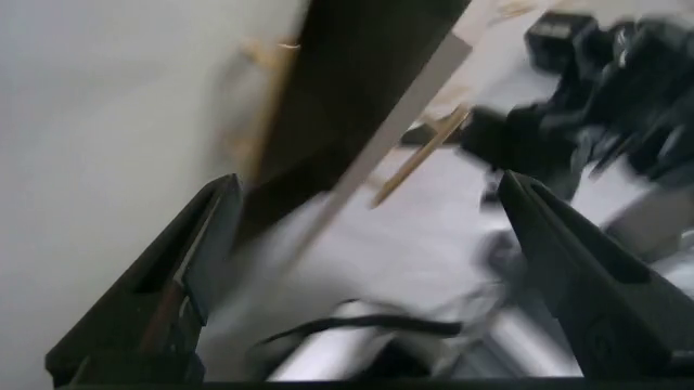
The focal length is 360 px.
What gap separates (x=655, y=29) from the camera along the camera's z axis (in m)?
0.240

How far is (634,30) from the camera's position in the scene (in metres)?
0.248

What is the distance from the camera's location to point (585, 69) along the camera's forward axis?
27.2cm

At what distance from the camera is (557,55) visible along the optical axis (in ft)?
0.912

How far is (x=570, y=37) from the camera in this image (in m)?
0.265

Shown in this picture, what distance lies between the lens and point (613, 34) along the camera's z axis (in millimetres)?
254

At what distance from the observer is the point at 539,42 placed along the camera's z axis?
283 millimetres

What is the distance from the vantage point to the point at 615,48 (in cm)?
25.5

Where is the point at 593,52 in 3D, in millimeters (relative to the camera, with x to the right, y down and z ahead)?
(188, -111, 264)

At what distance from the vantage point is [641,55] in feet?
0.825
